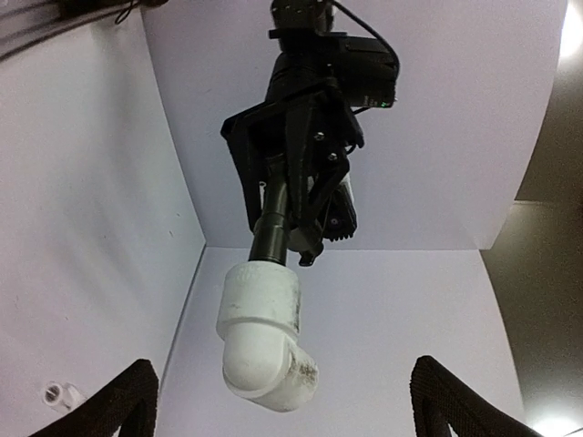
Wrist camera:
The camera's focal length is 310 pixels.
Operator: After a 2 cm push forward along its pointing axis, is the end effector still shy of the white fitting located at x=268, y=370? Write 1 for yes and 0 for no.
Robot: 0
